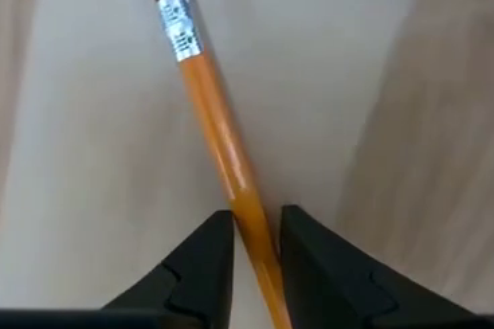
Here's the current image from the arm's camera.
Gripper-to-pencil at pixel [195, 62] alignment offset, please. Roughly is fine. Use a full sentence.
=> Along its own axes, the gripper should go toward the pencil at pixel [195, 62] by 15 mm to the left and 43 mm up.
